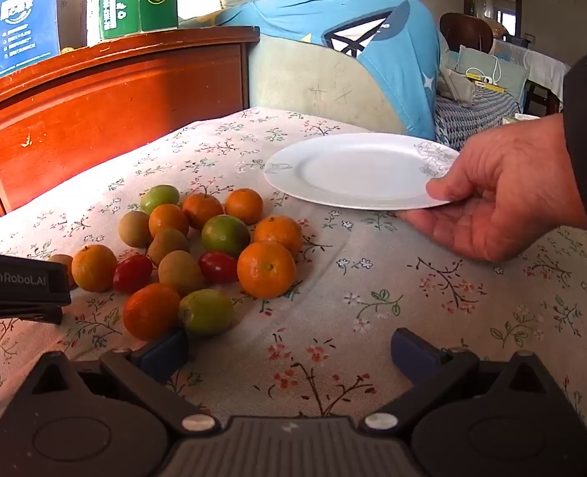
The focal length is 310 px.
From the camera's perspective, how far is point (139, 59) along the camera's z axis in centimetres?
34.2

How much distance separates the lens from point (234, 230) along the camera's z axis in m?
0.196

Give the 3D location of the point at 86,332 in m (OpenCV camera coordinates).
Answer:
(-0.121, 0.053, 0.146)

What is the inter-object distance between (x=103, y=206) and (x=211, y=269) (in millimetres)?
175

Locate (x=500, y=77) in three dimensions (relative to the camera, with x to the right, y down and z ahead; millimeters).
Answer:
(1142, -914, 1266)

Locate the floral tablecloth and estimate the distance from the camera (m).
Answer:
[377, 311], 0.168 m

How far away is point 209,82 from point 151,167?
0.205m

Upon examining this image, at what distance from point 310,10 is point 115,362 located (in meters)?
0.490

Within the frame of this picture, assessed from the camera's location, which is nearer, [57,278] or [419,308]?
[57,278]

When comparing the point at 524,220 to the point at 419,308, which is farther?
the point at 419,308

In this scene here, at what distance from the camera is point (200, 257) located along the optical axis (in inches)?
7.29

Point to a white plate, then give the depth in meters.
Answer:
(356, 170), 0.281 meters

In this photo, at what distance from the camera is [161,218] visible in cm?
20.4

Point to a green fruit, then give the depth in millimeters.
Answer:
(206, 311), 141 millimeters

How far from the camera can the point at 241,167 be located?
324 mm

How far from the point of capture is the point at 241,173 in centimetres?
31.1

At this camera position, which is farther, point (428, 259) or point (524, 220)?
point (428, 259)

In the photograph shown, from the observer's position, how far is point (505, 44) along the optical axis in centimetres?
150.9

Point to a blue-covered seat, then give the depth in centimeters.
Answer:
(363,58), 35.8 centimeters

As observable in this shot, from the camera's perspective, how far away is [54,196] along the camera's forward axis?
29.5cm

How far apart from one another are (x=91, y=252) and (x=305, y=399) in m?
0.155
